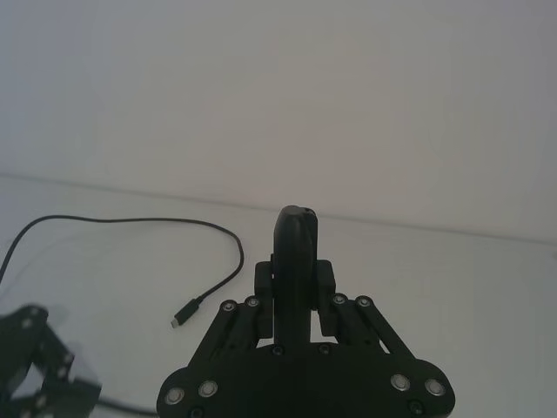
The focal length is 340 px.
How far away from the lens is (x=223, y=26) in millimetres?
462

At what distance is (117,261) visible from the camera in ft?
1.335

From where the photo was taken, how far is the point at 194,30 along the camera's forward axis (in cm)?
47.1

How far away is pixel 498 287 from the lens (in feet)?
1.163

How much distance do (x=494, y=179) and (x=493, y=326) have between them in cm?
25.8

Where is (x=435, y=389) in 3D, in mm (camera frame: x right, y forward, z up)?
(45, 98, -52)

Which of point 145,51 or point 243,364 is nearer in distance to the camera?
point 243,364

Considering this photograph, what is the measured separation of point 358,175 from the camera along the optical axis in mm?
529

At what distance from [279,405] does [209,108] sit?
1.617 ft

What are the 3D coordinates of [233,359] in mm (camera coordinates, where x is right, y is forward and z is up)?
(-15, 108, -48)

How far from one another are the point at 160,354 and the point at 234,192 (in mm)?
340

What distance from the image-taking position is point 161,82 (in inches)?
20.47

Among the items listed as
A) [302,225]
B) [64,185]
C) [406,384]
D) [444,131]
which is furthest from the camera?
[64,185]

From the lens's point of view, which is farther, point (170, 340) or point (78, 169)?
point (78, 169)

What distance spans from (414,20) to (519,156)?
23.2 cm

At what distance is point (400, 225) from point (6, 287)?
49.5 centimetres

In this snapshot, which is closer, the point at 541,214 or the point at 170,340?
the point at 170,340

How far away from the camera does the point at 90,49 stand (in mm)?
516

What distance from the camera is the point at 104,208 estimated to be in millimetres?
545

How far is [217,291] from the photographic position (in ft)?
1.189

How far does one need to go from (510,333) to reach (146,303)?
0.343m

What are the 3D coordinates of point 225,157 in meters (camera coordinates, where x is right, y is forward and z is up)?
(-0.089, 0.562, 0.085)

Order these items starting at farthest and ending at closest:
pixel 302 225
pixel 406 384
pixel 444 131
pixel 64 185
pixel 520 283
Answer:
pixel 64 185 → pixel 444 131 → pixel 520 283 → pixel 302 225 → pixel 406 384
